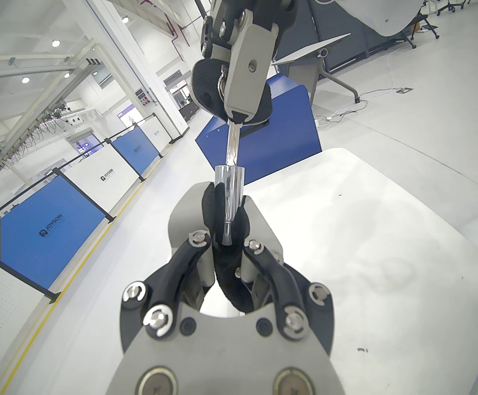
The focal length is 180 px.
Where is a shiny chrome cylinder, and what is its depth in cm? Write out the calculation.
Pixel: (231, 176)
Endpoints: (225, 245), (230, 165)
Size in the image = √((230 − 225)² + (245 − 165)²) = 80 px
True size ≈ 5.1 cm
Distance from the camera = focal length × true size / size in the image = 180 × 5.1 / 80 = 11.5 cm
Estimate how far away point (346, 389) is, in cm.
19.0
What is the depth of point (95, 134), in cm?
534.7
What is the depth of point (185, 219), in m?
0.097
